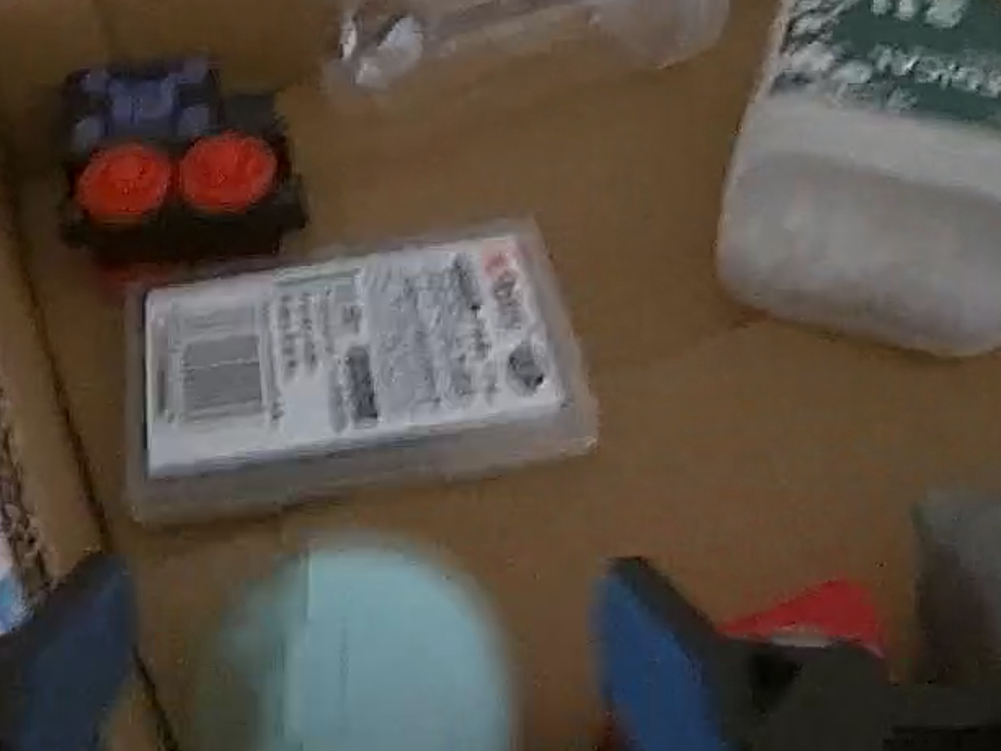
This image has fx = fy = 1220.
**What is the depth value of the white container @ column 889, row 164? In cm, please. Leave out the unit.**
20.7

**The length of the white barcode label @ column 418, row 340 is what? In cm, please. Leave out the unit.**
7.8

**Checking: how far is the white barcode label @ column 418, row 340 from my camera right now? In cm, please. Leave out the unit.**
23.2

